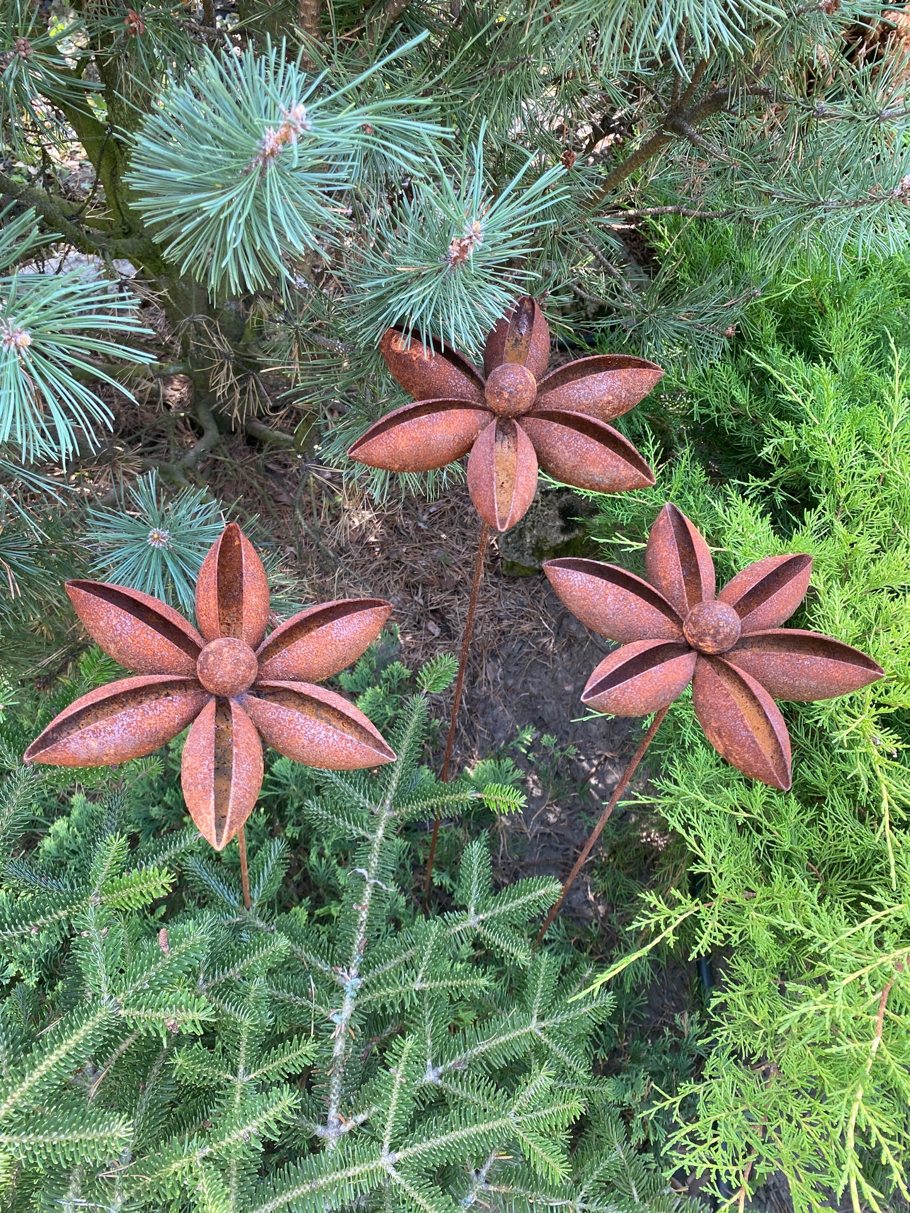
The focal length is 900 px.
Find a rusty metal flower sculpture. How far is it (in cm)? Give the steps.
Pixel: (509, 432)
Edges: (426, 888), (543, 315)
Size in the image = √((543 - 426)² + (888 - 315)²) = 585 px
Physical size ≈ 38.5 cm
Depth = focal length · physical size / size in the image = 900 · 38.5 / 585 = 59.2 cm
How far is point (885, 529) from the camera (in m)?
0.832
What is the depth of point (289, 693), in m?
0.561
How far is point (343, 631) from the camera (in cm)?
56.5
